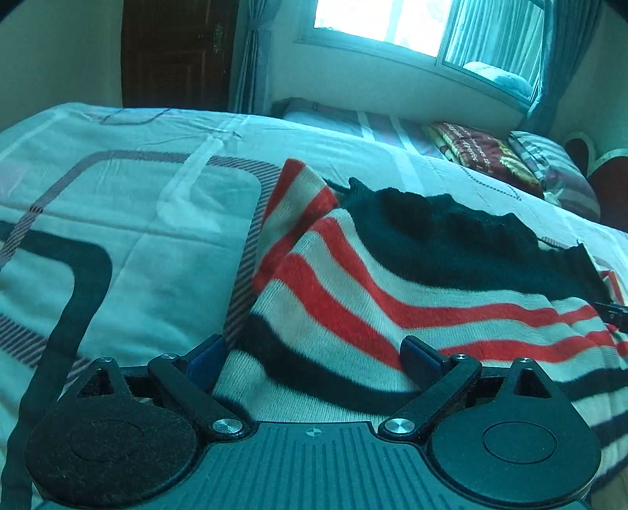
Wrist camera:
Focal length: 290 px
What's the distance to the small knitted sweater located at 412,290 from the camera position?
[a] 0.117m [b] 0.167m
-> b
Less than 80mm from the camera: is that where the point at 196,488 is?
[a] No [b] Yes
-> b
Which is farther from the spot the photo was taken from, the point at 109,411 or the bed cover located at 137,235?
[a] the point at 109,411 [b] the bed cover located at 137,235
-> b
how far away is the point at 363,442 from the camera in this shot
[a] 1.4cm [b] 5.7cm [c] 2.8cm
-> b
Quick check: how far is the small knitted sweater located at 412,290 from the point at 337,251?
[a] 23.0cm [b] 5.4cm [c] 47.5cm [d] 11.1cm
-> b
